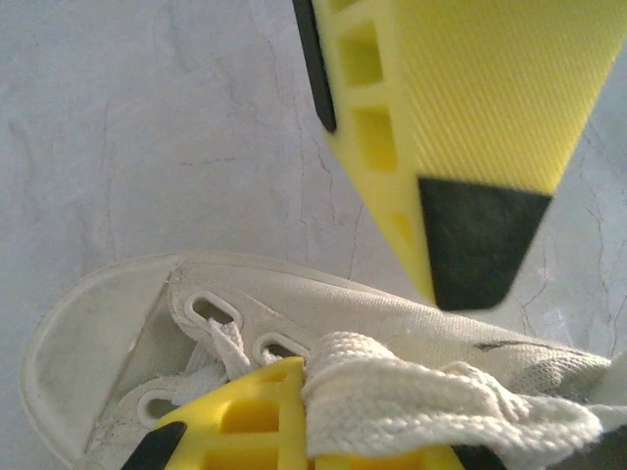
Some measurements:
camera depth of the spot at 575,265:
18.0 cm.
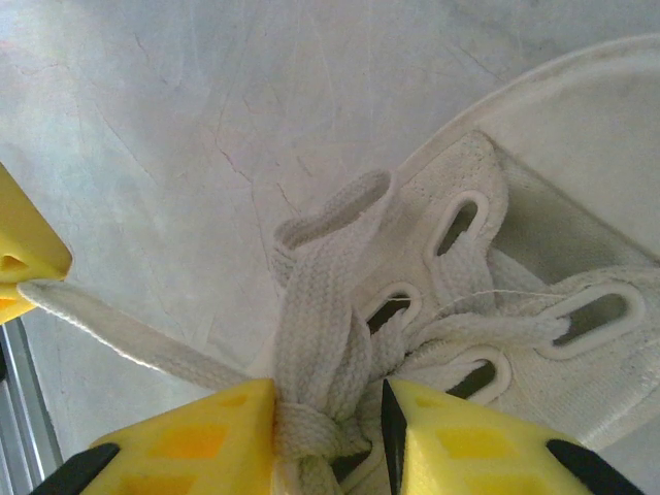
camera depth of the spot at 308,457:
8.3 cm.
